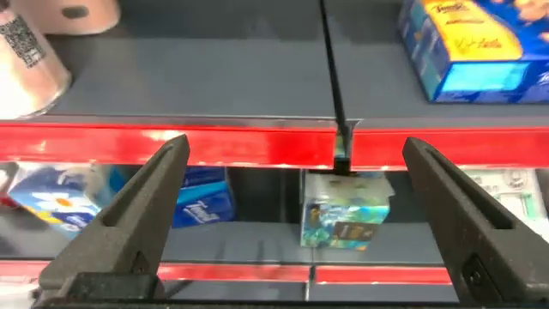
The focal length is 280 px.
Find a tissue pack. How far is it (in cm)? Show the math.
Position in the image: (346, 201)
Endpoints: (303, 208), (387, 214)
Apparent size = √((387 − 303)² + (214 − 208)²) = 84 px
Actual size ≈ 13.4 cm
Depth = focal length × actual size ÷ apparent size = 280 × 13.4 ÷ 84 = 44.7 cm
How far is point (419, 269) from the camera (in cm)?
57.5
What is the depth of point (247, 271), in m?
0.603
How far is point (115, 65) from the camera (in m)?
0.312
